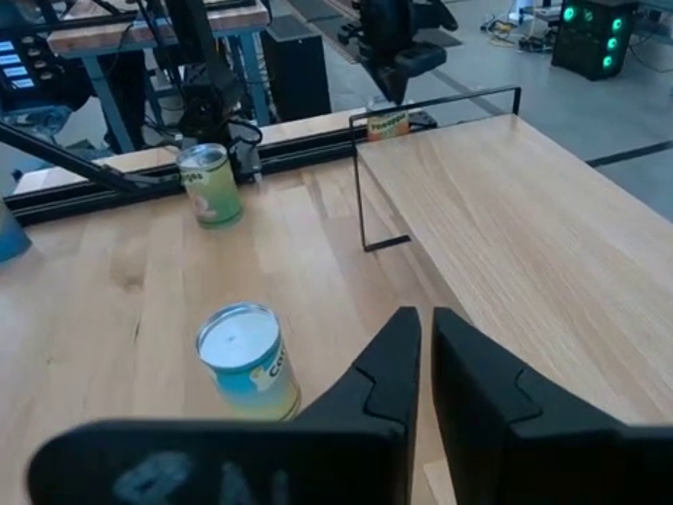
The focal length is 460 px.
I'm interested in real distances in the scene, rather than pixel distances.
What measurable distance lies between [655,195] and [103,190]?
2341 mm

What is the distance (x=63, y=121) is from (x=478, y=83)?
8.892 feet

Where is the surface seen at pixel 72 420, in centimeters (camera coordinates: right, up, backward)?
(-24.7, -15.8, -44.6)

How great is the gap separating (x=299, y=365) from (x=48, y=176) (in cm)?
63.9

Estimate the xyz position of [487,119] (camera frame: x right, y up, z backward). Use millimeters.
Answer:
(177, 155, -515)

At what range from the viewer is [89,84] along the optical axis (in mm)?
1890

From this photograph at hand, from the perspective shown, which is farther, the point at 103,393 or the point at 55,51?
the point at 55,51

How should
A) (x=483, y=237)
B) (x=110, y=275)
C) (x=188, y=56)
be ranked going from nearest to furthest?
(x=483, y=237), (x=110, y=275), (x=188, y=56)

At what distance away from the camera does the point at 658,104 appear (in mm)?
2810

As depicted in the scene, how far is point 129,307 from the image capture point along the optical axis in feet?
1.828

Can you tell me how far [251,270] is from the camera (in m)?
0.586

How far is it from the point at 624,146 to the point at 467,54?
1.849 meters

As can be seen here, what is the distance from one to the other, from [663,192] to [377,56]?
2160 millimetres

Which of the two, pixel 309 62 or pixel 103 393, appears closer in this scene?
pixel 103 393

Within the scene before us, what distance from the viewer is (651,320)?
0.270 m

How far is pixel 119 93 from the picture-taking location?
1.954 m

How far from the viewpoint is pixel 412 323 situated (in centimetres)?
9.2

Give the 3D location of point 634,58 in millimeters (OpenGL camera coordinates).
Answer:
(2380, 1552, -3387)

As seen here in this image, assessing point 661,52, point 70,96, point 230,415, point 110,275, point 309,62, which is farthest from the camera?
point 661,52

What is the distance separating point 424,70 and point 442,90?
9.740ft

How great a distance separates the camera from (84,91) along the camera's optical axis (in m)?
1.899

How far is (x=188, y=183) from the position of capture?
24.60 inches

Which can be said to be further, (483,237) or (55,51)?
(55,51)
